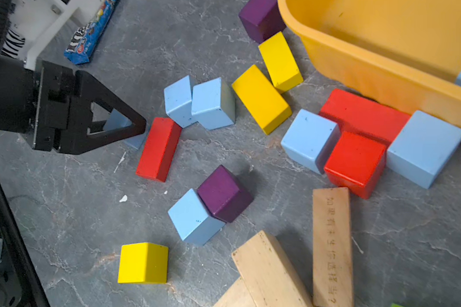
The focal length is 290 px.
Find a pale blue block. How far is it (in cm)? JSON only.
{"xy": [198, 226], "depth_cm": 22.6}
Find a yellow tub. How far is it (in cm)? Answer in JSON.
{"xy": [391, 1], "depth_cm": 23.5}
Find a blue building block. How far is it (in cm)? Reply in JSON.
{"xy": [422, 148], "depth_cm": 17.3}
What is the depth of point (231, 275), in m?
0.23
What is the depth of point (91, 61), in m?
0.42
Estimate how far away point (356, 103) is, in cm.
21.3
